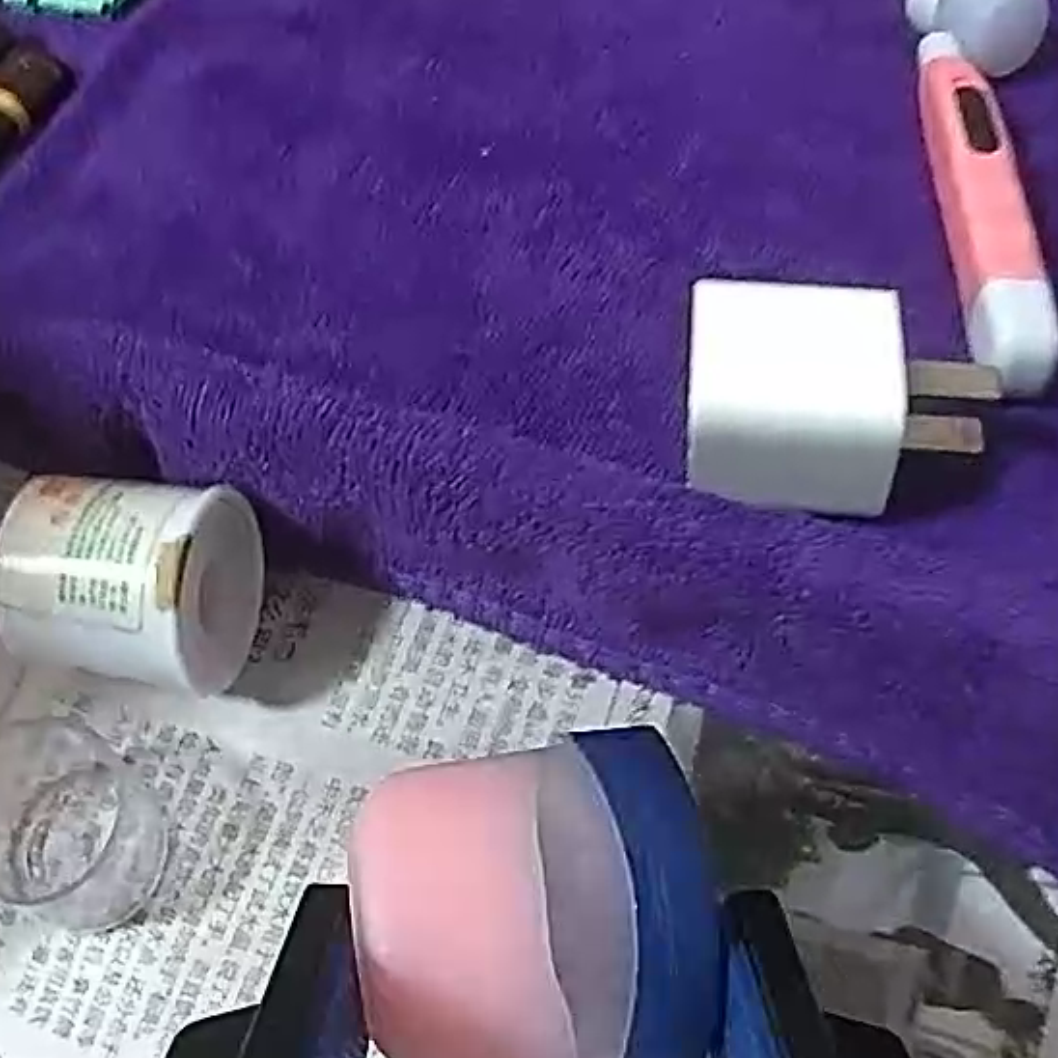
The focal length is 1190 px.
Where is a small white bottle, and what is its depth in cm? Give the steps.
Pixel: (130, 584)
Edges: (120, 679), (132, 481)
Size in the image = sqrt((132 - 120)**2 + (679 - 481)**2) = 198 px
True size ~ 2.7 cm
Depth = focal length * true size / size in the image = 1190 * 2.7 / 198 = 16.2 cm
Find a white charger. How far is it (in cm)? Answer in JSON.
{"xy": [794, 400], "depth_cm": 15.0}
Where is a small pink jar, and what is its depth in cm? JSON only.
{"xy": [477, 931], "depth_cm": 10.8}
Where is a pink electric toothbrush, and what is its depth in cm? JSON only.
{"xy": [975, 194], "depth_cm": 18.0}
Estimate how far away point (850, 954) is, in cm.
14.6
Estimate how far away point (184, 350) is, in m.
0.154
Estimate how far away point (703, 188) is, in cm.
20.6
